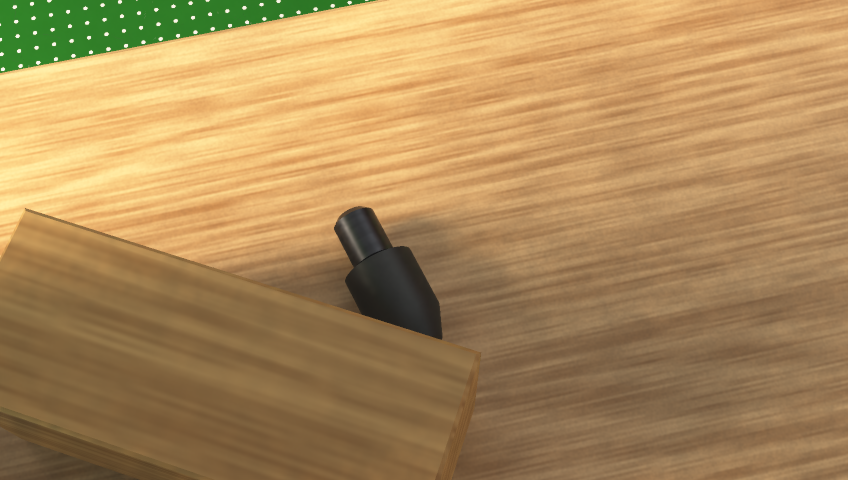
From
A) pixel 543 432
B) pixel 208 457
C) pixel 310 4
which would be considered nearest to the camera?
pixel 208 457

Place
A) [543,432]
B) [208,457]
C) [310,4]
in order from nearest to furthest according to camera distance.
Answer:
1. [208,457]
2. [543,432]
3. [310,4]

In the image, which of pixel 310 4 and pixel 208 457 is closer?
pixel 208 457

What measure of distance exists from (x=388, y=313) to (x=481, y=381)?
28mm

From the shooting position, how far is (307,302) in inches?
8.12

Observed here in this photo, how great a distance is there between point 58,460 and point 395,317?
80 mm

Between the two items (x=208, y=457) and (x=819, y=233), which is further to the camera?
(x=819, y=233)

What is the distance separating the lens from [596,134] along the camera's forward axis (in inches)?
10.63

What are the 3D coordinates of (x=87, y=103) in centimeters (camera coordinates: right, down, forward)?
(-8.2, -3.3, 27.5)

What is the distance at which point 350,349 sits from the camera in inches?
7.99

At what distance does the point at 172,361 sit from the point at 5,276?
0.04 m

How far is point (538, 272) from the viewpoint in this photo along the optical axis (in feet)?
0.84

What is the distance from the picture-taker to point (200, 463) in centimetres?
19.6

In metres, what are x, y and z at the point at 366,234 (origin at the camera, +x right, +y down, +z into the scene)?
(-0.013, -0.001, 0.247)

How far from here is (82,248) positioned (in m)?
0.21

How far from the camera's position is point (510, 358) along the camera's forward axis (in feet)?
0.82

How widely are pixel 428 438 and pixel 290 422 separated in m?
0.03

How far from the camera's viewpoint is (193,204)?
26.5 cm

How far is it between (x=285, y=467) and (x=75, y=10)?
1.05m

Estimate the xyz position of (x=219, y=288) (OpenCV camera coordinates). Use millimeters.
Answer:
(-38, 9, 207)

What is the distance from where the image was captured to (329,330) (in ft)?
0.67

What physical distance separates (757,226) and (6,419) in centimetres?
16.8
